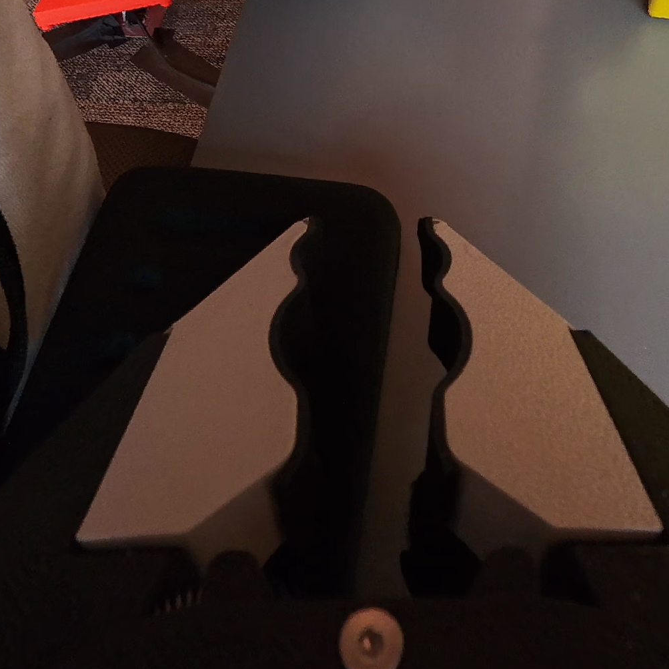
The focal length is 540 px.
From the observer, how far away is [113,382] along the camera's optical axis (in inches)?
3.51

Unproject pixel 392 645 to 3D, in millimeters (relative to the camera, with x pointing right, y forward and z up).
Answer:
(6, 55, -29)

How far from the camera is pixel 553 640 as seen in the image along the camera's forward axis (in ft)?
0.17

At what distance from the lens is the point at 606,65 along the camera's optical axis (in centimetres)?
18.9

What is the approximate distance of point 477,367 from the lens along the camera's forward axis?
8.6 centimetres

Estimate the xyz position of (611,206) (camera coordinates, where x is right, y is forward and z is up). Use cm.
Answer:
(9.6, 17.1, 4.5)

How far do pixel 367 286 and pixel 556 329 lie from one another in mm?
75

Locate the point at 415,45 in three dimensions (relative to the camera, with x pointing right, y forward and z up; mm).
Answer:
(34, 206, 120)

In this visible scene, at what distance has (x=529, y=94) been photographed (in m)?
0.19

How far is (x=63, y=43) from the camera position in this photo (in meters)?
1.17

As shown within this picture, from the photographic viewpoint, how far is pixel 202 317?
101mm

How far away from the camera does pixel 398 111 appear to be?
19.7 centimetres

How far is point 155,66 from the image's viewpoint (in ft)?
3.71
